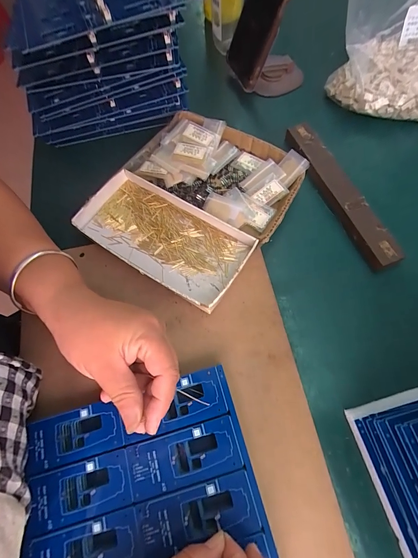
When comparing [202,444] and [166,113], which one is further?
[166,113]

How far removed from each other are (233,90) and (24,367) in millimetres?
449

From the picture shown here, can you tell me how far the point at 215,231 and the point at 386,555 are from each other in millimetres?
313

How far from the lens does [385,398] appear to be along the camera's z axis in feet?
0.863

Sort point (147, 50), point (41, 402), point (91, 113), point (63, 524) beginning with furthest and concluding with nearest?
point (91, 113), point (147, 50), point (41, 402), point (63, 524)

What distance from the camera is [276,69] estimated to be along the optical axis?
0.424 meters

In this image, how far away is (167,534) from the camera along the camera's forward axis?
21.8cm

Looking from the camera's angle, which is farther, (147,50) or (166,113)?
(166,113)

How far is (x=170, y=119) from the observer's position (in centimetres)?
40.1

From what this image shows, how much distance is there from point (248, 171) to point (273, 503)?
13.18 inches

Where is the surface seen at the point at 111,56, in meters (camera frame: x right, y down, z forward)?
(-0.118, -0.267, 0.350)

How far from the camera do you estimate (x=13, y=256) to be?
0.243 metres

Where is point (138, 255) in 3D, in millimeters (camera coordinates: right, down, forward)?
(-79, -26, 325)

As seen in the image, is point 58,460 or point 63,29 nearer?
point 58,460

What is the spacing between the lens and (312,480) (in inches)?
9.55

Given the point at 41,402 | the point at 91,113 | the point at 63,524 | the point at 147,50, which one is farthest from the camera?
the point at 91,113

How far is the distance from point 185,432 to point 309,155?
1.090 feet

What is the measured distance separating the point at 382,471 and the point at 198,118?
0.408 metres

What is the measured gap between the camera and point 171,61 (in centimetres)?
35.5

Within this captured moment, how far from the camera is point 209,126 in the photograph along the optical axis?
0.360m

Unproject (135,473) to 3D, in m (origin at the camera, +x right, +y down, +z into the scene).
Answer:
(-0.059, 0.156, 0.234)

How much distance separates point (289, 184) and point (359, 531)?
325mm

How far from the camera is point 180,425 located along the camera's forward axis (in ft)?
0.807
